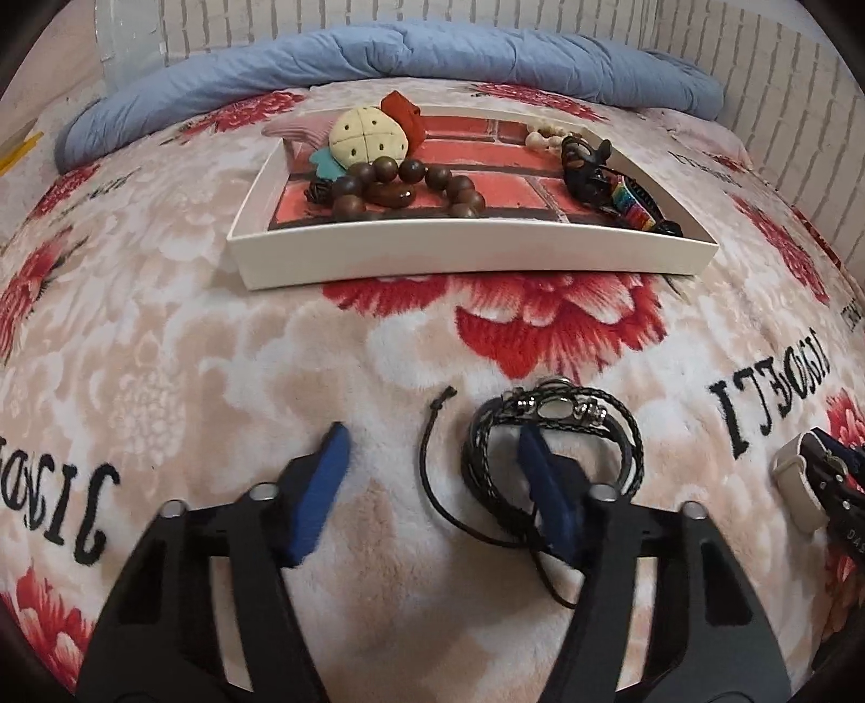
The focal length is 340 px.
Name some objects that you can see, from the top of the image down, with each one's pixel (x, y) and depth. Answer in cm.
- brown wooden bead bracelet: [383, 182]; 20.7 cm
- white shallow box: [265, 258]; 14.2 cm
- black bracelet: [556, 403]; 13.1 cm

